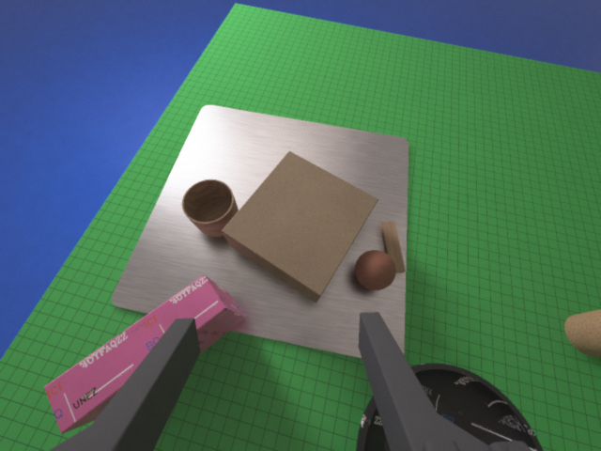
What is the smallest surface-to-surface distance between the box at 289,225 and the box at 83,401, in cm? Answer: 4.3
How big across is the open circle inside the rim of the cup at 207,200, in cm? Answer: 5.2
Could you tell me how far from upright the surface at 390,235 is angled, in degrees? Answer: 89
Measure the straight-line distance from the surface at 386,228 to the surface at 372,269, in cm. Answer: 7.5
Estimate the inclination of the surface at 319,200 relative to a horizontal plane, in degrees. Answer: 0
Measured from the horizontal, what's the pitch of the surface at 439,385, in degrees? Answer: 35
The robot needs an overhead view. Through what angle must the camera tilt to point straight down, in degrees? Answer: 24
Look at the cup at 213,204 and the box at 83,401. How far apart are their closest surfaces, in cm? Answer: 6.9
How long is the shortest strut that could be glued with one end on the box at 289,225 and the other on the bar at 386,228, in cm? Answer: 1.7
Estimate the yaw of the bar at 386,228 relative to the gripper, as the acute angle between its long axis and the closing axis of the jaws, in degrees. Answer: 89
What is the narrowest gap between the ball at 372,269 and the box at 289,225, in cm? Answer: 1.4
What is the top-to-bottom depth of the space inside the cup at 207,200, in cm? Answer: 4.0
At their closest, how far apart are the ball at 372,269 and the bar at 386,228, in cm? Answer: 0.5
